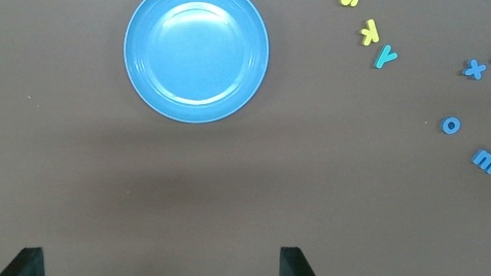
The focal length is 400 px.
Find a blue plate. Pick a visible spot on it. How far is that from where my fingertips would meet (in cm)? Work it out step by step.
Where the fingertips would meet: at (163, 256), depth ≈ 16.4 cm
Blue plate: at (196, 48), depth ≈ 55.9 cm
Ahead = object depth - fingertip depth = 55.9 - 16.4 = 39.5 cm
Right of the fingertips ≈ 2.1 cm
Down from the fingertips ≈ -14.1 cm
Total distance = sqrt(ahead^2 + right^2 + down^2) = sqrt(39.5^2 + 2.1^2 + (-14.1)^2) = 42.0 cm
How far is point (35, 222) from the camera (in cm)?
61.3
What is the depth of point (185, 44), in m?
0.558
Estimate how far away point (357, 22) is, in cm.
56.1
